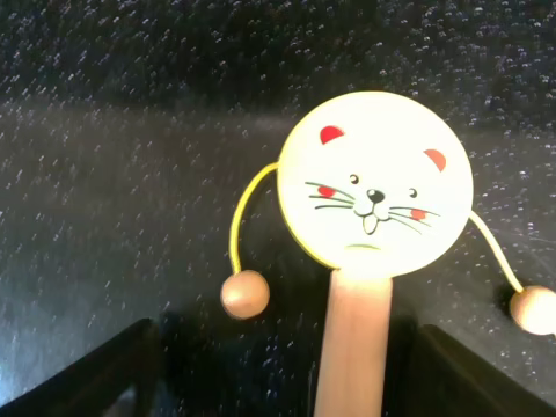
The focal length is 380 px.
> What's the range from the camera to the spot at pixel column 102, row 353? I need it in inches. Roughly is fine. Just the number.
3
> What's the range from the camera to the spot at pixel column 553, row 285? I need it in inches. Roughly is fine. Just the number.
4
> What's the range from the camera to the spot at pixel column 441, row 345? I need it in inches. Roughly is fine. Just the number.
3
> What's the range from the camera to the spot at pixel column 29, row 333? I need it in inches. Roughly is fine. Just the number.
4
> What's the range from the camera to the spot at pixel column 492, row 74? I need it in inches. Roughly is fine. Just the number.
4
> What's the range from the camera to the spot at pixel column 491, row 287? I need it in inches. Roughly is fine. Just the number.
4
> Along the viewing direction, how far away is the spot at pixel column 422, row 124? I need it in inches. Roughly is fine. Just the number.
4
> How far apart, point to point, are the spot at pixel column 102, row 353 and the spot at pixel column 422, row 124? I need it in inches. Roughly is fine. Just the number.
4
